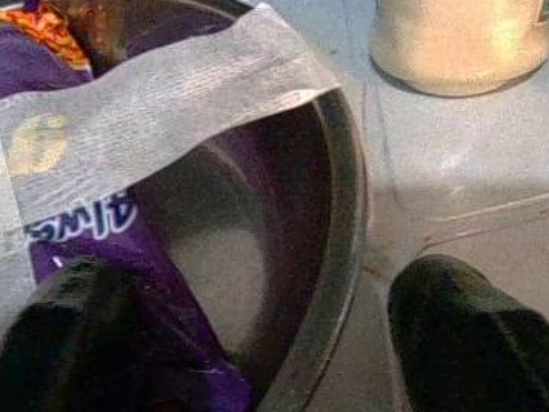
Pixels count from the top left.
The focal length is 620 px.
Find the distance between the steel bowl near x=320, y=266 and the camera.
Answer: approximately 9.9 centimeters
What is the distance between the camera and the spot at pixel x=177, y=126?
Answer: approximately 11.5 centimeters
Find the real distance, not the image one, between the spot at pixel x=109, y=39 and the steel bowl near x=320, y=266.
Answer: approximately 10.0 centimeters
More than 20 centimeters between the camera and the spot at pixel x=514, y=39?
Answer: nope
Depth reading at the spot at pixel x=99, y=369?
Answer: approximately 7.5 centimeters
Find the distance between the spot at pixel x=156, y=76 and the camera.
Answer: approximately 12.3 centimeters
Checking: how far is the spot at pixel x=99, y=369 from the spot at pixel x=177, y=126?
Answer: approximately 5.3 centimeters
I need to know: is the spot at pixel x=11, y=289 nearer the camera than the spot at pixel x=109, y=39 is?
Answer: yep
